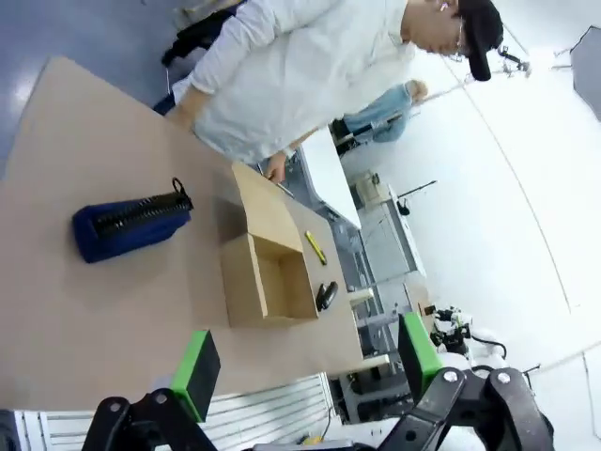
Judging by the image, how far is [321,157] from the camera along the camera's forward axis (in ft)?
5.57

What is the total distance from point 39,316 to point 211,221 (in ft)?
1.48

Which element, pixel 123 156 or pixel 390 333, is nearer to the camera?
pixel 123 156

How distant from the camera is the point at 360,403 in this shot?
2544mm

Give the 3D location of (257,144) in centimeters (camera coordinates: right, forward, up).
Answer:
(-12.5, 94.0, 24.6)

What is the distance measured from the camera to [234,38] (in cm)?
68.2

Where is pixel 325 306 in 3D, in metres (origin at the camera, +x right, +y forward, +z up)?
(0.074, 1.044, -0.237)

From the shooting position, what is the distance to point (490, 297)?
372.0cm

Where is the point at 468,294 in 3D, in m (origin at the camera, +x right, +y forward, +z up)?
(2.087, 3.880, -0.799)

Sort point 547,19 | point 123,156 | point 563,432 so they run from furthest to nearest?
1. point 547,19
2. point 563,432
3. point 123,156

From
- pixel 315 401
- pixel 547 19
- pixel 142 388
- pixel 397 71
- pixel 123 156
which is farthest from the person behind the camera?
pixel 547 19

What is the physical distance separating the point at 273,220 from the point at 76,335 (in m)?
0.54

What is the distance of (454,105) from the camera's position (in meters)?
4.44

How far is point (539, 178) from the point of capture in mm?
3646

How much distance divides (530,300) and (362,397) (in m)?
2.53

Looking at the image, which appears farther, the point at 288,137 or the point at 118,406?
the point at 288,137

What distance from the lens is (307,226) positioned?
3.964ft

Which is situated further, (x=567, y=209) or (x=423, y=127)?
(x=423, y=127)

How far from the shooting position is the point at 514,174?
12.608 feet

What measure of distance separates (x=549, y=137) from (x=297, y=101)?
4.49 metres

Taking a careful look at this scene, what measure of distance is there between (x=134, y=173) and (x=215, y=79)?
325 millimetres

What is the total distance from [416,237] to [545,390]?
104.79 inches

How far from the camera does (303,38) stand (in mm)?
708
